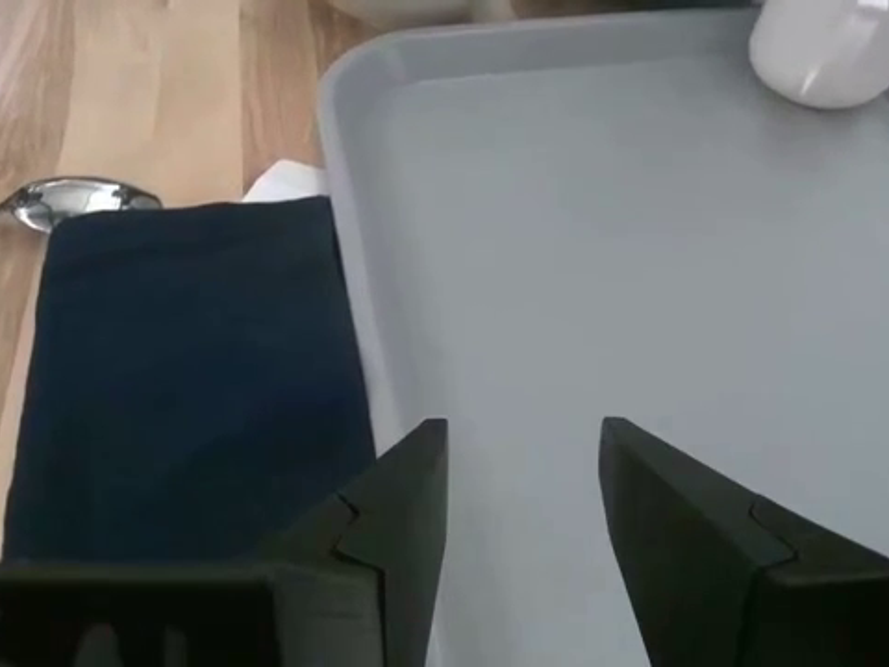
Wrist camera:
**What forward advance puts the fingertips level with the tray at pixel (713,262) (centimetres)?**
18.0

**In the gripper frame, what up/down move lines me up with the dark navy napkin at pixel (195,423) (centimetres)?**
4.6 down

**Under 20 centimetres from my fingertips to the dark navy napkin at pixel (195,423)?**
Yes

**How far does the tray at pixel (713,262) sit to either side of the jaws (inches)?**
4.1 right

